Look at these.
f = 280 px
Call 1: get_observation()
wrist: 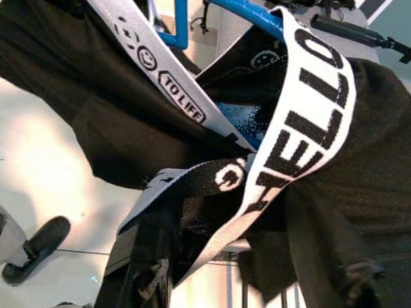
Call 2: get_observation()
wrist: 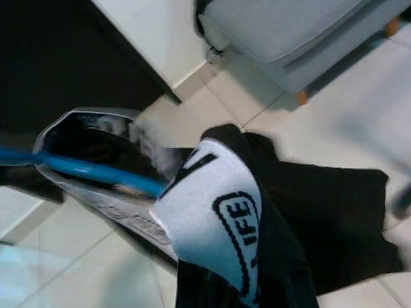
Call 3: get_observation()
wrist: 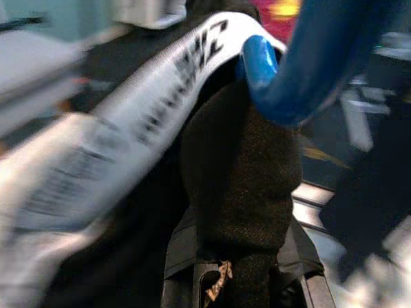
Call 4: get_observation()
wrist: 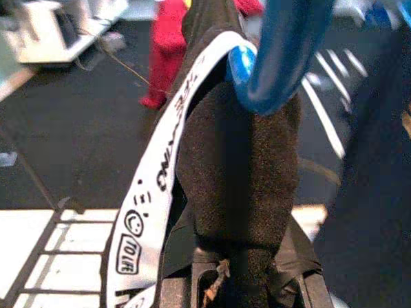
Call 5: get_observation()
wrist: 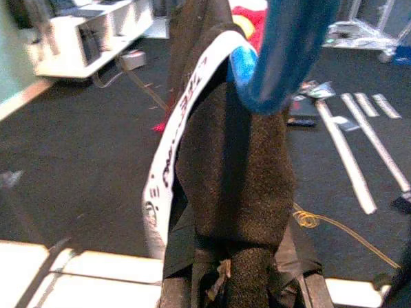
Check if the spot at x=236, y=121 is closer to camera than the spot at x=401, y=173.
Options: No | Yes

Yes

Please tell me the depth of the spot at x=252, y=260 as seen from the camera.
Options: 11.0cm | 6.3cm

6.3cm

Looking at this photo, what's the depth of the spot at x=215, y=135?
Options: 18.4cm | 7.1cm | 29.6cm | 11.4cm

7.1cm

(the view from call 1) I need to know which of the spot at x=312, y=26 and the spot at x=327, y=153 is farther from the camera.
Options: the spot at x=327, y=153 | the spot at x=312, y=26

the spot at x=312, y=26

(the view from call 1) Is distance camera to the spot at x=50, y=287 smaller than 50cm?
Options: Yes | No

No

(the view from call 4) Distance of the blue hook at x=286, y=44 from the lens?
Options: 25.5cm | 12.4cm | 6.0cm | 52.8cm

6.0cm

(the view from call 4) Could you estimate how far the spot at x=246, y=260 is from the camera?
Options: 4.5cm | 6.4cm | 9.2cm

6.4cm

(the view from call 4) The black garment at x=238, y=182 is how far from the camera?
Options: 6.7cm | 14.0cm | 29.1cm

6.7cm

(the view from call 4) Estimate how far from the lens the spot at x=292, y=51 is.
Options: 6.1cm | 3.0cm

6.1cm

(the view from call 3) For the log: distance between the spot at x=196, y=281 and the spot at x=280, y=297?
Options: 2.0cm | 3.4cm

2.0cm

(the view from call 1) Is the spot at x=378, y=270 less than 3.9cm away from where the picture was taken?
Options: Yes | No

No

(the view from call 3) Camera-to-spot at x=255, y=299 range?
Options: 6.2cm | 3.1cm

6.2cm

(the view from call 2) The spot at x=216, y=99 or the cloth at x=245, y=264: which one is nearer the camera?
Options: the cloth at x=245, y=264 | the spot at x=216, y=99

the cloth at x=245, y=264

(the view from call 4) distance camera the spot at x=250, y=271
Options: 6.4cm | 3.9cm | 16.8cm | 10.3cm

6.4cm

